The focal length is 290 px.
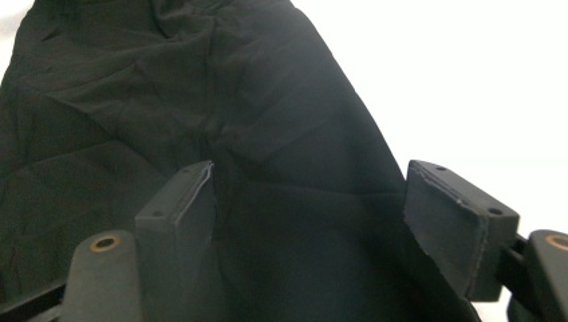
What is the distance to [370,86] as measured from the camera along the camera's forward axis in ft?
0.566

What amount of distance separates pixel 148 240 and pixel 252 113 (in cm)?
11.7

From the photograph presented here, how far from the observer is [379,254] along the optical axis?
0.111 metres

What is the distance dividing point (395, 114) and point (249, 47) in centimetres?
10.6

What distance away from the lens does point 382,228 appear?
11.7cm

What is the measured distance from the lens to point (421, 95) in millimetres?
163

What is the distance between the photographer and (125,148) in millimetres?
176

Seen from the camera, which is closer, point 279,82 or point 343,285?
point 343,285

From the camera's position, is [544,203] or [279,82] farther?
[279,82]

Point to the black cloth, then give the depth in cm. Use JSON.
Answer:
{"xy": [202, 87], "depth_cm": 18.5}

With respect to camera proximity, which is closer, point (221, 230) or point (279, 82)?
point (221, 230)

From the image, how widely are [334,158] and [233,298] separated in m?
0.082

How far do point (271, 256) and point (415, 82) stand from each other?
0.127 metres

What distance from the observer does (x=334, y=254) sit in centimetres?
11.9

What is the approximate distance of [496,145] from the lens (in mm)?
142

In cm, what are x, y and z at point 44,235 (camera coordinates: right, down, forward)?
(-12.5, 3.9, 15.2)

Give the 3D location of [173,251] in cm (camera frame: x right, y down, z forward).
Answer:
(-2.5, 2.0, 6.5)

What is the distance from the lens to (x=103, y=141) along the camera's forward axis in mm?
179
